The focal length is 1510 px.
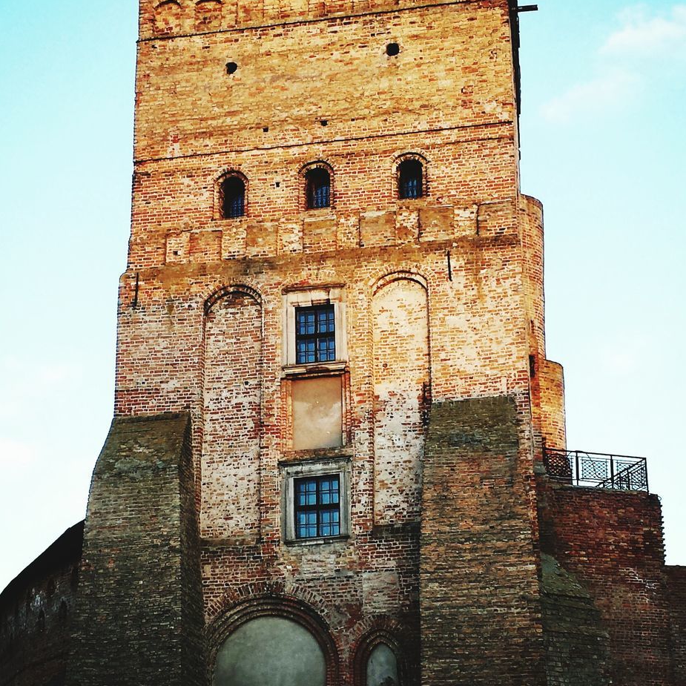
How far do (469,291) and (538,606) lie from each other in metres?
5.72

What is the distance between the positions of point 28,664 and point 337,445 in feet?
29.1

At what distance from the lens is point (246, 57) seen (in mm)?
28234

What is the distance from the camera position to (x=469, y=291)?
25172mm

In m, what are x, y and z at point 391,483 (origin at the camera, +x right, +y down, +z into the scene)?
(0.79, 2.26, 24.24)

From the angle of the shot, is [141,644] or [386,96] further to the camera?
[386,96]

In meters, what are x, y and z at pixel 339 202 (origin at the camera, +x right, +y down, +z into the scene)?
(-0.07, -2.49, 26.56)

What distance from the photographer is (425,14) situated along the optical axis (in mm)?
27820

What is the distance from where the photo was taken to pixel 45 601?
28.9 metres

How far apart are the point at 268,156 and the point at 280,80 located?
1603mm

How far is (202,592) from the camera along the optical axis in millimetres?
24186

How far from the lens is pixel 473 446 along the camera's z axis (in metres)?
23.5

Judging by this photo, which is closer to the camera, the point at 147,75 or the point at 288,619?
the point at 288,619

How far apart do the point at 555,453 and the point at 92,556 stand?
26.3ft

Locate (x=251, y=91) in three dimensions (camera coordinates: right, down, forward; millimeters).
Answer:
(-1708, -4668, 27835)

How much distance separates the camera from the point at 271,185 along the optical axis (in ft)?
88.6

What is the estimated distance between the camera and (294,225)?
2649cm

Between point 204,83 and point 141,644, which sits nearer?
point 141,644

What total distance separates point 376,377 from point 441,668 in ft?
17.5

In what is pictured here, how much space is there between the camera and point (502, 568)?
73.2ft

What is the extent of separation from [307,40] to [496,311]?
22.6ft
